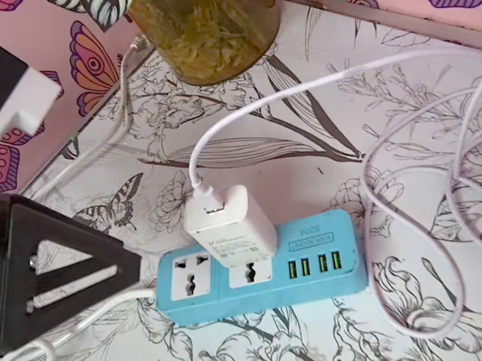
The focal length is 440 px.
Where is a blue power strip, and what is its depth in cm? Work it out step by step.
Position in the image: (316, 268)
Edges: (157, 299), (358, 247)
Apparent span = sqrt((358 - 157)**2 + (299 - 247)**2) = 208 px
Actual span ~ 15.6 cm
Depth = focal length * actual span / apparent span = 440 * 15.6 / 208 = 33.0 cm
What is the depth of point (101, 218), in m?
0.458
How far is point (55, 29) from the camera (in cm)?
57.0
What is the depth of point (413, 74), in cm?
39.1
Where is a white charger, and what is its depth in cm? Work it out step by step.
Position in the image: (230, 225)
Edges: (203, 246), (258, 205)
Apparent span = sqrt((258 - 203)**2 + (246 - 205)**2) = 69 px
Actual span ~ 4.7 cm
Depth = focal length * actual span / apparent span = 440 * 4.7 / 69 = 30.0 cm
